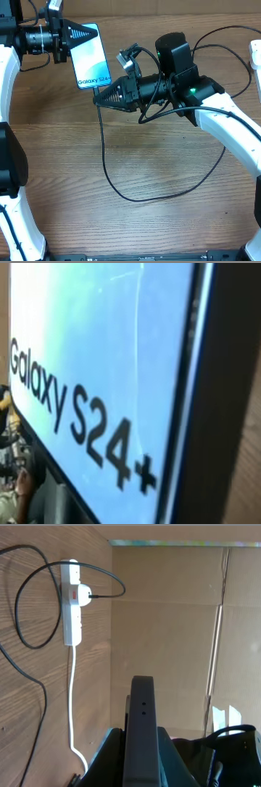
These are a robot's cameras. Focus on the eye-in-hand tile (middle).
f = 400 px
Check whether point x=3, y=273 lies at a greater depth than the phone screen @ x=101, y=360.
yep
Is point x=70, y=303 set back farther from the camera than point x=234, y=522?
nope
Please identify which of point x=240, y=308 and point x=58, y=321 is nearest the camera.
point x=240, y=308
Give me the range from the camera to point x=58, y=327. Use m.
0.068 m
